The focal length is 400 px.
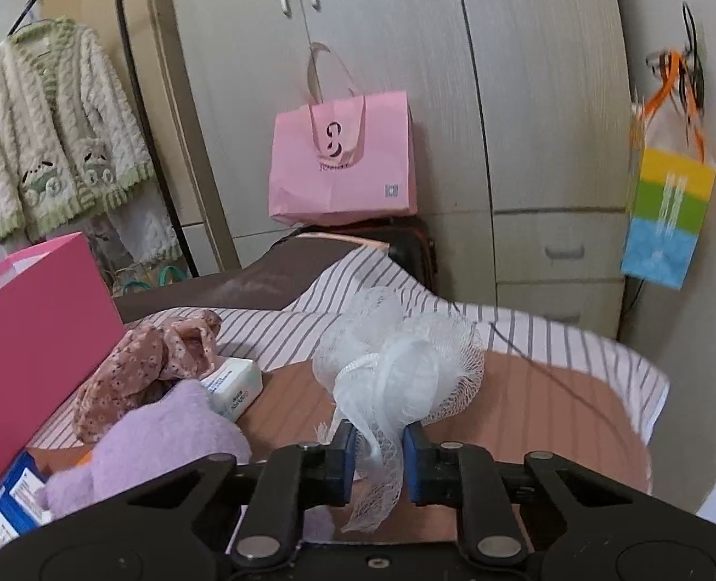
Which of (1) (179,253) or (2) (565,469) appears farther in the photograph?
(1) (179,253)

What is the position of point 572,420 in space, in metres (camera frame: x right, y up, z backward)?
(0.106, -0.062, -0.176)

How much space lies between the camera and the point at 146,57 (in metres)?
1.010

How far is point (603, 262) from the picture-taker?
88.1 cm

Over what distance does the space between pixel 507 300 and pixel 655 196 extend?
2.015ft

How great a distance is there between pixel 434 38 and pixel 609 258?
25.81 inches

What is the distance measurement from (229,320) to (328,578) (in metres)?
0.296

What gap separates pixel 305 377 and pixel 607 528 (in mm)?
206

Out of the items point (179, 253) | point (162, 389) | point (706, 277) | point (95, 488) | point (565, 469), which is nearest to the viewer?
point (565, 469)

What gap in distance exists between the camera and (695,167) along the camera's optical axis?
0.351 metres

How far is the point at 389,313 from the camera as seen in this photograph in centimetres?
15.3

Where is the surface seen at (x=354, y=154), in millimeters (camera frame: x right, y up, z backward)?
(-10, 277, -801)

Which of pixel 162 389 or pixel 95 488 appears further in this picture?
pixel 162 389

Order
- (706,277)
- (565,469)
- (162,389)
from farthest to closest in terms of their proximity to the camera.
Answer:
(706,277)
(162,389)
(565,469)

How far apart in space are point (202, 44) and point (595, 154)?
3.216ft

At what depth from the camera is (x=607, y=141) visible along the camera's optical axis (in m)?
0.743

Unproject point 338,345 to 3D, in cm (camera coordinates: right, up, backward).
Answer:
(-0.7, -2.0, -14.7)

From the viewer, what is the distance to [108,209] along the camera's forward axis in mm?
1044

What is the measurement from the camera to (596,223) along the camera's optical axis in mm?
842

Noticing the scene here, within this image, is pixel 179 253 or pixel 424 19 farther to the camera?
pixel 179 253

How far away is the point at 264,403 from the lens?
22.7cm

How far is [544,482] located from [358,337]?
0.086 metres

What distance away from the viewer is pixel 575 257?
35.36 inches
